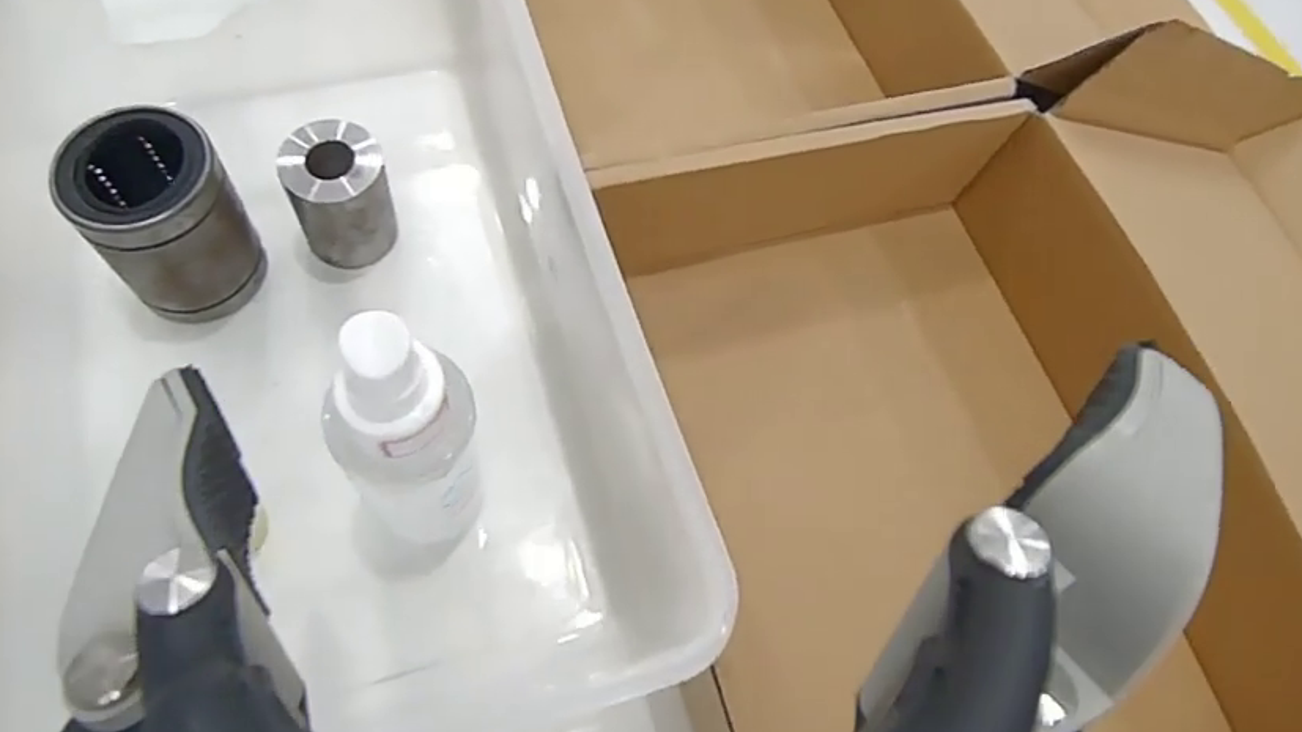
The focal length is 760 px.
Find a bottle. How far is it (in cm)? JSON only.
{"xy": [395, 411], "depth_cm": 17.4}
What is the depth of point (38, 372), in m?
0.28
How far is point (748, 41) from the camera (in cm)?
39.9
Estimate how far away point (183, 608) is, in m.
0.08
